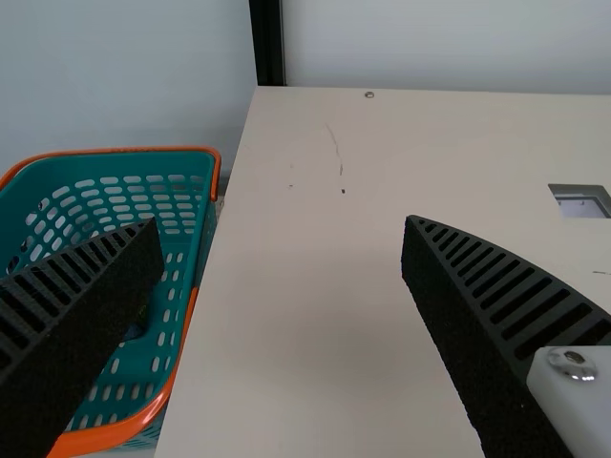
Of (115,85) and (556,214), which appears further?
(115,85)

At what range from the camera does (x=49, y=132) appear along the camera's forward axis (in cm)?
69.2

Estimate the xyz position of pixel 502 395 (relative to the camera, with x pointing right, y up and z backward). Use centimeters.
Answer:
(3.9, -3.4, -7.3)

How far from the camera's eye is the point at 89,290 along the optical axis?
9.1 cm

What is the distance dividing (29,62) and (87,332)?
2.294 feet

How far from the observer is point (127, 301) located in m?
0.110

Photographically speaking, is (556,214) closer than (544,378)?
No

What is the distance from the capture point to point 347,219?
0.381 meters

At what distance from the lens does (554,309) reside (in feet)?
0.256

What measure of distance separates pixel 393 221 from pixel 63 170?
1.515ft

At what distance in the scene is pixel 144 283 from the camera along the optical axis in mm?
120

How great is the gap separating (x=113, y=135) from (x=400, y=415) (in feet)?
2.231

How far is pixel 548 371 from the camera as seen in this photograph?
2.45 inches

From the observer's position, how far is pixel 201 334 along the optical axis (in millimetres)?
301

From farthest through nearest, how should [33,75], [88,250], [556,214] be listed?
[33,75] > [556,214] > [88,250]

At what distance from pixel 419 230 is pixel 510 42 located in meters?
0.578

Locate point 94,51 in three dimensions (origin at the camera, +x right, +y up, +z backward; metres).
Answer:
(-0.332, 0.270, -0.577)

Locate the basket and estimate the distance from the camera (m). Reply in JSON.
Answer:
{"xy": [124, 153], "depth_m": 0.533}
